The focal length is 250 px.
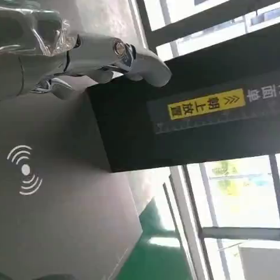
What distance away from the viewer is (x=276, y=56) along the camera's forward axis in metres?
0.293

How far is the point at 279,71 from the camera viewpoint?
296 millimetres

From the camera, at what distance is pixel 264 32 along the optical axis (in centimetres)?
29.2

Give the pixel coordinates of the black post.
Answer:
[219,110]

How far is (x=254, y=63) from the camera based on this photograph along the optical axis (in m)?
0.302
